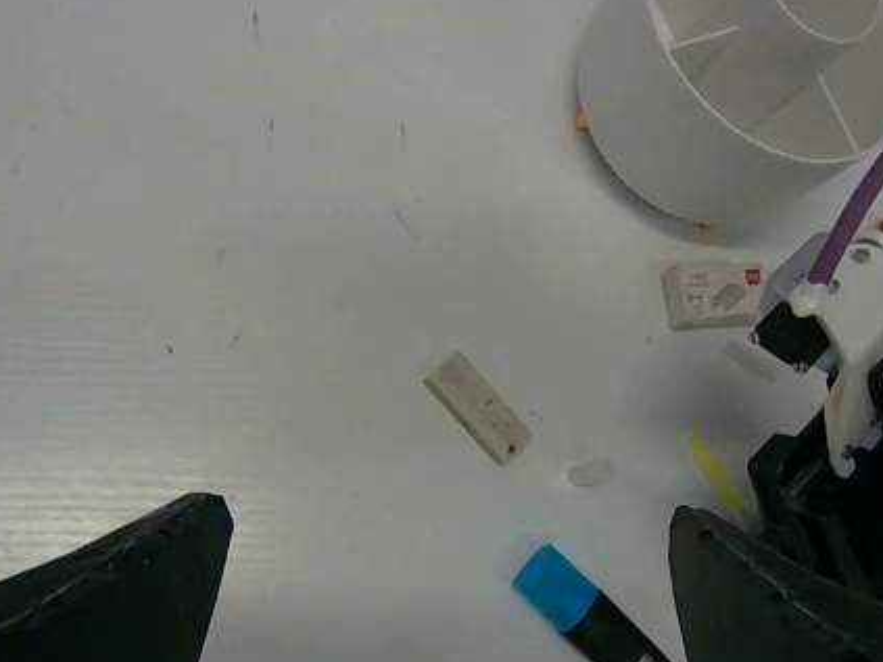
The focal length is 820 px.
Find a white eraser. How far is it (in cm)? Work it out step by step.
Location: (719, 293)
Edge pixels: (711, 262), (715, 324)
Span in pixels = √((715 - 711)² + (324 - 262)²) = 62 px
True span ≈ 3.3 cm
Depth = focal length × true span / span in pixels = 820 × 3.3 / 62 = 43.6 cm
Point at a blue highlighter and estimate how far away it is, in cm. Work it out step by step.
Location: (570, 602)
Edge pixels: (590, 657), (626, 620)
Span in pixels = √((626 - 590)² + (657 - 620)²) = 52 px
True span ≈ 2.4 cm
Depth = focal length × true span / span in pixels = 820 × 2.4 / 52 = 37.8 cm
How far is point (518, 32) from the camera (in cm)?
43.4
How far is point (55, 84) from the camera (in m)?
0.355
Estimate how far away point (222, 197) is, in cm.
36.9
